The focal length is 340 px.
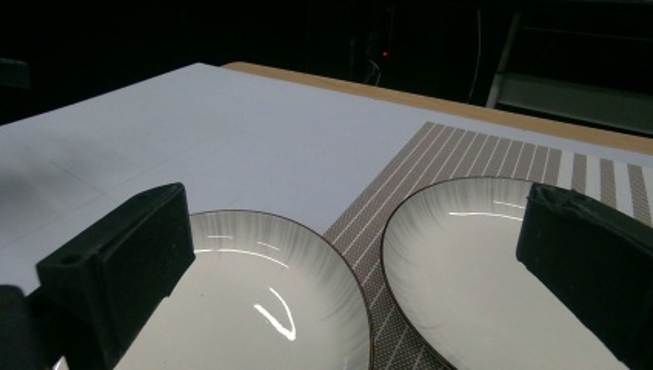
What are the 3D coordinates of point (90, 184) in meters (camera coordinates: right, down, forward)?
(-0.240, -0.001, 0.338)

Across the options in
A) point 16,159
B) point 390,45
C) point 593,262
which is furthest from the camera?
point 390,45

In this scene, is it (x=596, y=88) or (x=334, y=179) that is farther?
(x=596, y=88)

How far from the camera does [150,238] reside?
0.071 metres

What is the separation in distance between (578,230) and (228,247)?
204mm

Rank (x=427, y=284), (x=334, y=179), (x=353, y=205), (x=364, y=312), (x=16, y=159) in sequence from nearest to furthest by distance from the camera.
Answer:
(x=364, y=312) → (x=427, y=284) → (x=353, y=205) → (x=334, y=179) → (x=16, y=159)

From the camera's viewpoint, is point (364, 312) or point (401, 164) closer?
point (364, 312)

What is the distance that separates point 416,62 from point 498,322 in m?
1.578

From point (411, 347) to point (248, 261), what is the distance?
0.115 m

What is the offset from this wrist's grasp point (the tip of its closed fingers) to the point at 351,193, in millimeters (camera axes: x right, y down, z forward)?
(15, 2, 200)

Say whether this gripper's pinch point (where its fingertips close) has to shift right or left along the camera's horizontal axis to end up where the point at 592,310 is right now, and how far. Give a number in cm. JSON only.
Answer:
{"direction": "right", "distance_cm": 4.2}

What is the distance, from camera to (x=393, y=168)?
34.2 centimetres

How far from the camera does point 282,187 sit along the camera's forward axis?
1.061 ft

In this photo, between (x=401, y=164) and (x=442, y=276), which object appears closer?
(x=442, y=276)

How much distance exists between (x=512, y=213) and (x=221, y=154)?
29.7cm

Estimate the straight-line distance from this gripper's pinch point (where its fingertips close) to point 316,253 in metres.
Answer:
0.101

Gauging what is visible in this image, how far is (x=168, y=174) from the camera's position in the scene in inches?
13.71

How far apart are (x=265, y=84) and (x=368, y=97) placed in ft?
0.566

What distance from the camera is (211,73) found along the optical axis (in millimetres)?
611

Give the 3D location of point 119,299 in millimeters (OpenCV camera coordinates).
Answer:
(-38, 21, 62)

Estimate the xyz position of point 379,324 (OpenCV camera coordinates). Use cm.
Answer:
(3.3, 8.5, 20.3)

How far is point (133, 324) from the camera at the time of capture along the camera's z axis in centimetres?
6.7

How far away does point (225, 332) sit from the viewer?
0.649 feet

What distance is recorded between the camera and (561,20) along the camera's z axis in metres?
1.256

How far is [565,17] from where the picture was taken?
124.7cm

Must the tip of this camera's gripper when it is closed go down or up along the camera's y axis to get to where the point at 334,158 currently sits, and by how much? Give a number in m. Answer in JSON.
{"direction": "up", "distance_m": 0.035}

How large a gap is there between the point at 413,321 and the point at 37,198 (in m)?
0.358
